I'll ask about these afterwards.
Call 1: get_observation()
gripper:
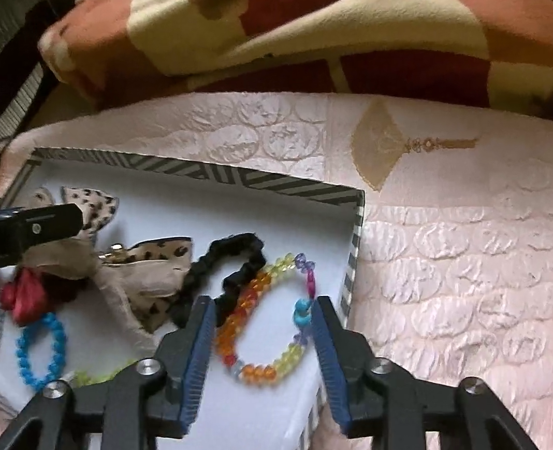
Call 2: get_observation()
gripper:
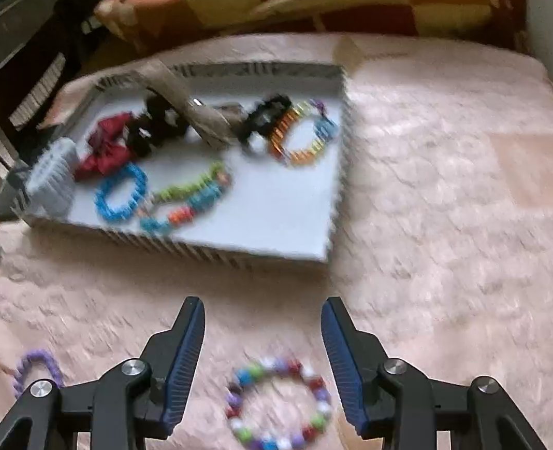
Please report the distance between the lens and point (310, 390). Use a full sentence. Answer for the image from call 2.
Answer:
The z-distance from the camera to point (310, 390) is 19.0 cm.
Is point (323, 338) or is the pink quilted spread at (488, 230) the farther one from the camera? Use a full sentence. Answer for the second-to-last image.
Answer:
Of the two, point (323, 338) and the pink quilted spread at (488, 230), the farther is the pink quilted spread at (488, 230).
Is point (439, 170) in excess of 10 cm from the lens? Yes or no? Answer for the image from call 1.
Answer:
Yes.
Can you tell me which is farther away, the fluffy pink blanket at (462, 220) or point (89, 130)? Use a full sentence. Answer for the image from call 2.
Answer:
Comparing the fluffy pink blanket at (462, 220) with point (89, 130), the object at greater depth is point (89, 130).
